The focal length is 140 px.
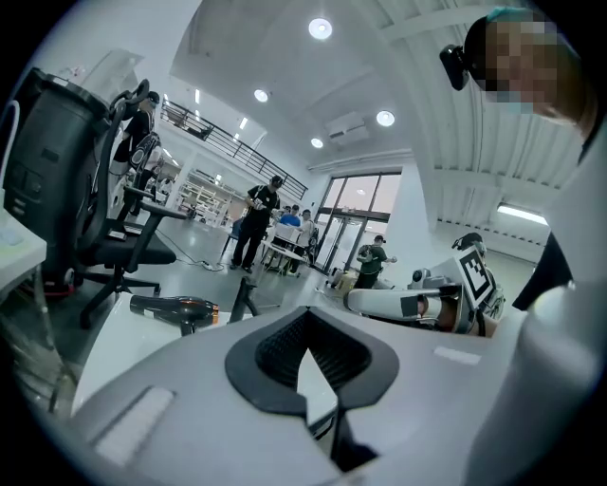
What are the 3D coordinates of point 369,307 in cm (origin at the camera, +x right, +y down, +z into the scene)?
(6.3, 6.6, 12.7)

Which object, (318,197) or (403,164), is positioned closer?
(403,164)

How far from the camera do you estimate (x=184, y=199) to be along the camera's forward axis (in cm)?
381.9

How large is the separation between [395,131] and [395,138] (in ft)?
0.788

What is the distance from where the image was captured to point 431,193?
1847mm

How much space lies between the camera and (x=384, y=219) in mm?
4153

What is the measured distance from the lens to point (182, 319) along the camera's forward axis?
253 millimetres

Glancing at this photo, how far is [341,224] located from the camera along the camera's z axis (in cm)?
533.1

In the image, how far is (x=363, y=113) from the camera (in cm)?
325.6

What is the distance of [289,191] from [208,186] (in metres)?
3.492

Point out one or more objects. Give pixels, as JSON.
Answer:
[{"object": "hair dryer", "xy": [177, 307]}]

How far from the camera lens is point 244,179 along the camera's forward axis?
16.872 feet

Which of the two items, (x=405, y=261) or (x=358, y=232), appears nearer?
(x=405, y=261)

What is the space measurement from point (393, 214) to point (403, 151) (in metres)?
2.061

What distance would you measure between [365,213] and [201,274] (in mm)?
4869

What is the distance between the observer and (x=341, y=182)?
6.028 m

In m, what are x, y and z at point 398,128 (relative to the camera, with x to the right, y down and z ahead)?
(2.737, -3.300, 3.122)
